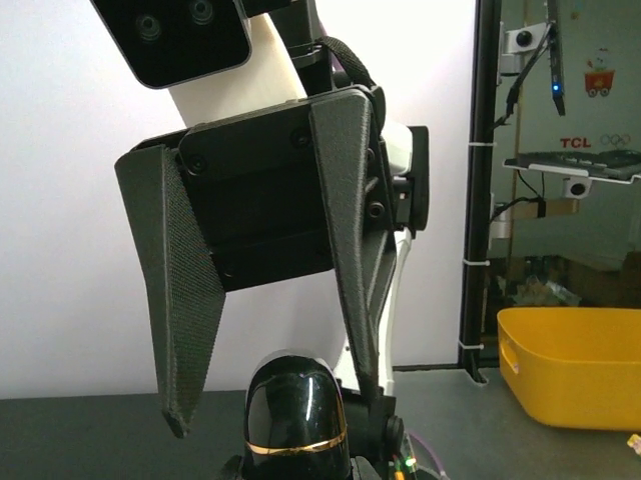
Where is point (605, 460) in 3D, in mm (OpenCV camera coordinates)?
(375, 291, 584)

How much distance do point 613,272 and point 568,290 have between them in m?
0.279

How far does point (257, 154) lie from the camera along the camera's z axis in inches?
6.15

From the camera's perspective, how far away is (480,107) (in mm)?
731

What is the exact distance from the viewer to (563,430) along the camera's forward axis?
2.119 feet

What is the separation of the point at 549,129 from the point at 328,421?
9.238 feet

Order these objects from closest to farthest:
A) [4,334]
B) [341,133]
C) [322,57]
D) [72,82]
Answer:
[341,133] < [322,57] < [72,82] < [4,334]

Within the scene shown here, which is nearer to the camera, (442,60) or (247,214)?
(247,214)

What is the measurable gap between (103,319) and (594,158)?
0.864 metres

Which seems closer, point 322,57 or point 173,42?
point 173,42

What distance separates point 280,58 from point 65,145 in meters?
0.696

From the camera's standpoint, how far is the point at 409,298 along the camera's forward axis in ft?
2.654

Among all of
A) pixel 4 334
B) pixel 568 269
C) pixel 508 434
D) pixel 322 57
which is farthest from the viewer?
pixel 568 269

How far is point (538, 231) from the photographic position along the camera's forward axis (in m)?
2.818

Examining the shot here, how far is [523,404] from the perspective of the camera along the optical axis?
687mm

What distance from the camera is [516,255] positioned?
2.906m

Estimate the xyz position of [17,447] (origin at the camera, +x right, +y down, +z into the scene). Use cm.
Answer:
(-45.0, 30.9, 61.7)

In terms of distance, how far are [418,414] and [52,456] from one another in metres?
0.545

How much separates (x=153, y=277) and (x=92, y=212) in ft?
2.300

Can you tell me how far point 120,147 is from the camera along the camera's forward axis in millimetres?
714

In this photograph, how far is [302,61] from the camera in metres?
0.183

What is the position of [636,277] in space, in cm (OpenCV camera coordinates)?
(197.0, 23.5, 278.9)

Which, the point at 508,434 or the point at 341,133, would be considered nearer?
the point at 341,133
